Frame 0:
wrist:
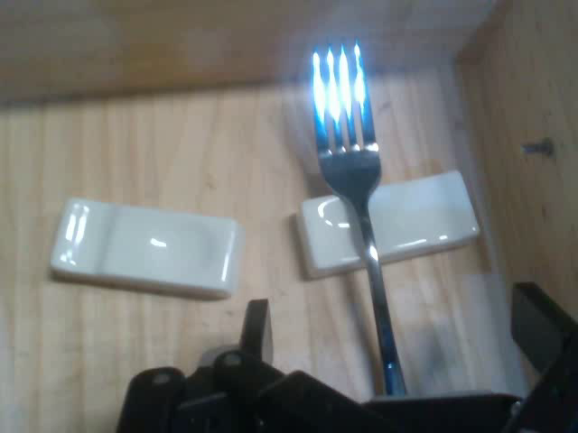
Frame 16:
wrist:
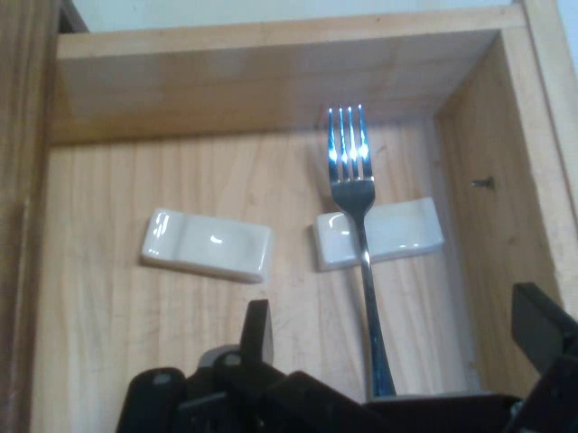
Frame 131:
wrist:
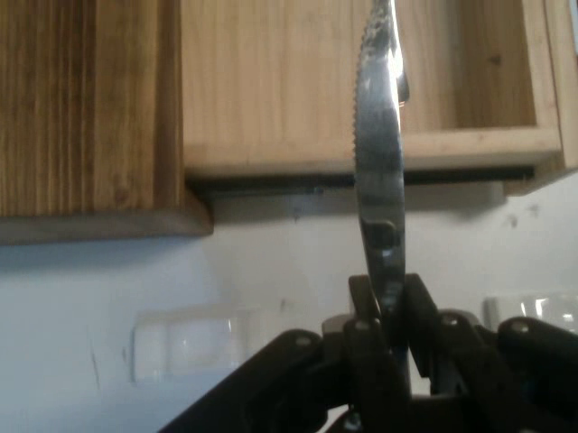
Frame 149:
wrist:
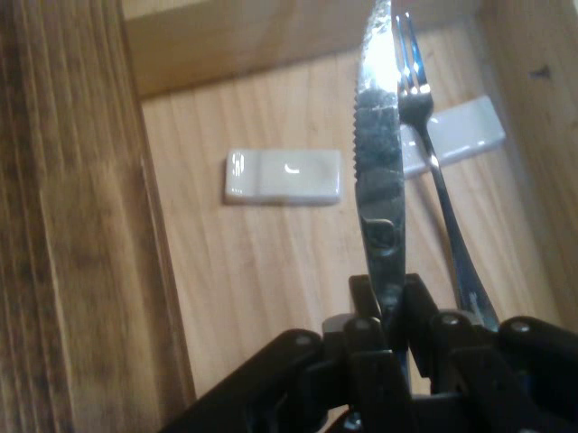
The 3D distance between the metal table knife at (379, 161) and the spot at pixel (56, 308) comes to 17.0 cm.
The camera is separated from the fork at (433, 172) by 35.1 cm.
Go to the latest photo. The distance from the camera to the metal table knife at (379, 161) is 16.2 cm.
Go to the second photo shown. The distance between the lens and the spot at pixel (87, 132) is 36.1 cm.
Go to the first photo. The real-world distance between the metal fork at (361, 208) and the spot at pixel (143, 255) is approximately 9.7 cm.
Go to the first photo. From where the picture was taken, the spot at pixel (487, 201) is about 26.2 cm away.
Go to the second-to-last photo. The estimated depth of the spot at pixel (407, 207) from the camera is 44.4 cm.
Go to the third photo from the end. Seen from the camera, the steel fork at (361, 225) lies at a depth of 33.6 cm.
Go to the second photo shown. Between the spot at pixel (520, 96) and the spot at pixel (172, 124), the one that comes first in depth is the spot at pixel (520, 96).
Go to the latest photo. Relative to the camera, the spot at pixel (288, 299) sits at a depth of 35.8 cm.
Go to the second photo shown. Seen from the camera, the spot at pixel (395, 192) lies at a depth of 36.3 cm.
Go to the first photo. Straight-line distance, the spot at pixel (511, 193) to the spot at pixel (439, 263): 4.5 cm.
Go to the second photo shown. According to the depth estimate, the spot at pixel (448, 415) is 10.2 cm from the camera.
